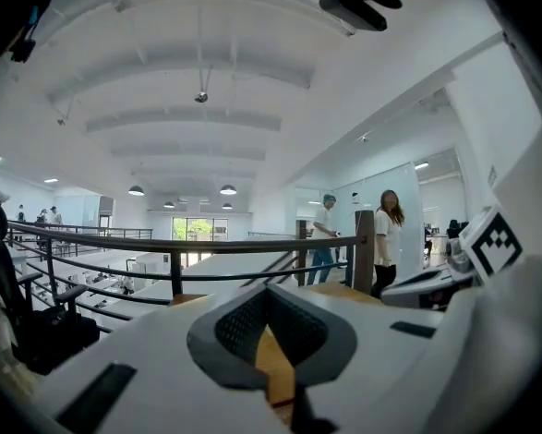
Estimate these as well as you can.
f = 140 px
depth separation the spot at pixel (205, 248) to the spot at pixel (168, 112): 1.76 m
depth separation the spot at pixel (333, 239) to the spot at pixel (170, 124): 1.80 m
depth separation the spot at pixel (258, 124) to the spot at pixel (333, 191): 1.18 m
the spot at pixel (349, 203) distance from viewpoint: 3.97 m
